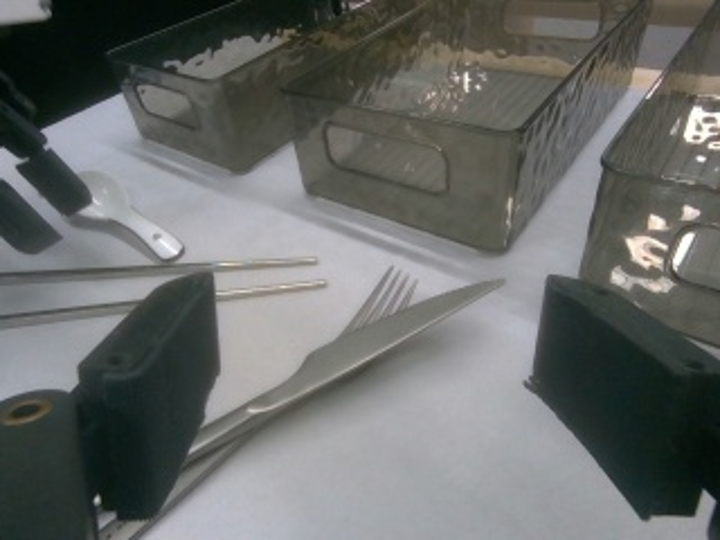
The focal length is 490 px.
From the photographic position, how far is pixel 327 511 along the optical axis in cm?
18.5

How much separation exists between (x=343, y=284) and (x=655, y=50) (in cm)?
38.1

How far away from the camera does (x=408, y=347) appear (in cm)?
23.9

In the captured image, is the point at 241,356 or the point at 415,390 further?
the point at 241,356

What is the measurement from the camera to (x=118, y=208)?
34.5cm

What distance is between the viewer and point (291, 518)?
7.26 inches

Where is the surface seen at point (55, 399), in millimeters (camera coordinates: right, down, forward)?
(-42, 18, 64)

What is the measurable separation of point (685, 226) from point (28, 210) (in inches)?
12.24

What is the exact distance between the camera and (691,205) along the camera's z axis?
0.618 ft

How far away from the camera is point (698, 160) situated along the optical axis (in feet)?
1.070

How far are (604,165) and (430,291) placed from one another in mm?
103

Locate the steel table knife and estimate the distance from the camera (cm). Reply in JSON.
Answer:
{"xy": [363, 343], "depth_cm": 22.1}

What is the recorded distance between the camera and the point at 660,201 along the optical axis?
0.636 feet

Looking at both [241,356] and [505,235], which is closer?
[241,356]

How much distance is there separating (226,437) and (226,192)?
21.1 cm

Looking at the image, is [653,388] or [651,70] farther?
[651,70]

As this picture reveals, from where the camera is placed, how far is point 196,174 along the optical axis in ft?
1.272

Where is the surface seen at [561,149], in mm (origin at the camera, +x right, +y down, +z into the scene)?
(121, -73, 303)
